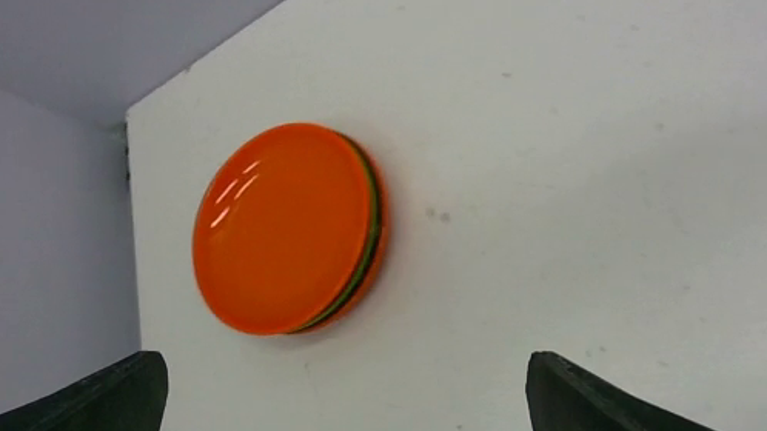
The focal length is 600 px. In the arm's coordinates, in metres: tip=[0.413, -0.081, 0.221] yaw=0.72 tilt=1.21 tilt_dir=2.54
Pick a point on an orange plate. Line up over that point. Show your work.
Orange plate: pixel (282, 220)
Spot straight below the gripper: (578, 409)
Offset right in the picture ≈ -0.187 m
Offset up in the picture ≈ 0.140 m
Picture right, in the arm's axes = (cos(yaw), sin(yaw)) = (cos(0.72), sin(0.72)) = (0.752, 0.659)
Picture up, in the arm's axes = (-sin(yaw), cos(yaw)) = (-0.659, 0.752)
Move = offset right · picture right + offset up · picture up = -0.187 · (0.752, 0.659) + 0.140 · (-0.659, 0.752) = (-0.233, -0.018) m
New position = tip + move = (0.413, -0.081) + (-0.233, -0.018) = (0.180, -0.099) m
Distance to move = √((-0.233)² + (-0.018)²) = 0.234 m
Already lined up (within 0.02 m)? 0.234 ≥ 0.02, so no
